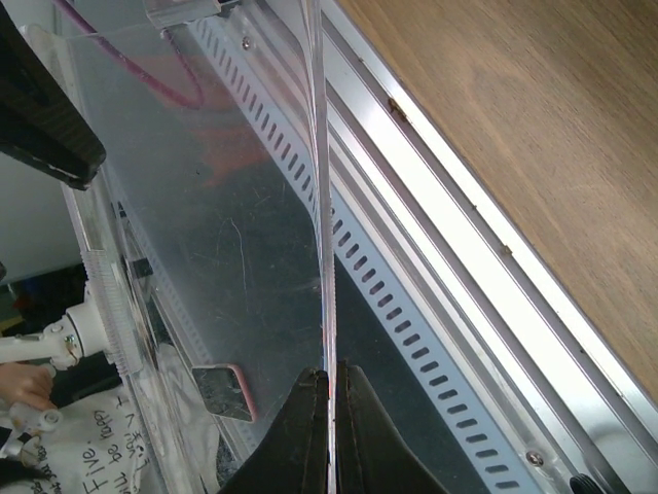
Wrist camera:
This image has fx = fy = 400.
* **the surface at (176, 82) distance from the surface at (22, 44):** 34.0 cm
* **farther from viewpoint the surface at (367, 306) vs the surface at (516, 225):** the surface at (367, 306)
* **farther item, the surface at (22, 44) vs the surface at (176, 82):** the surface at (176, 82)
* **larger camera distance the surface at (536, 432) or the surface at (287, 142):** the surface at (287, 142)
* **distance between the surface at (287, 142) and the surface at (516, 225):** 19.1 cm
